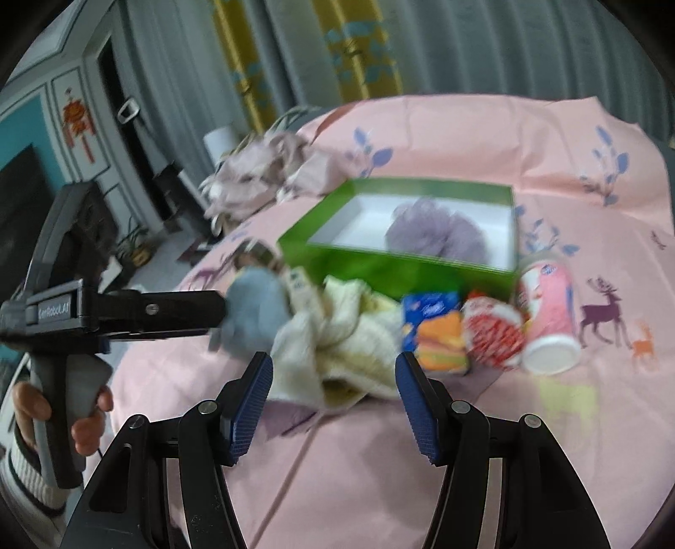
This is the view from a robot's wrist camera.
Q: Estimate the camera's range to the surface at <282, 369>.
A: 13.9 cm from the camera.
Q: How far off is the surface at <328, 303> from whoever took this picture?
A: It's 27.4 cm away.
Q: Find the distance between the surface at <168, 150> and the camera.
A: It's roughly 127.8 cm from the lens.
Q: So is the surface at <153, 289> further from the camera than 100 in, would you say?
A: no
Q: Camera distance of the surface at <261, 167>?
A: 54.7 cm, roughly.
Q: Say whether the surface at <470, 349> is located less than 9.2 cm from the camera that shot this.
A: no
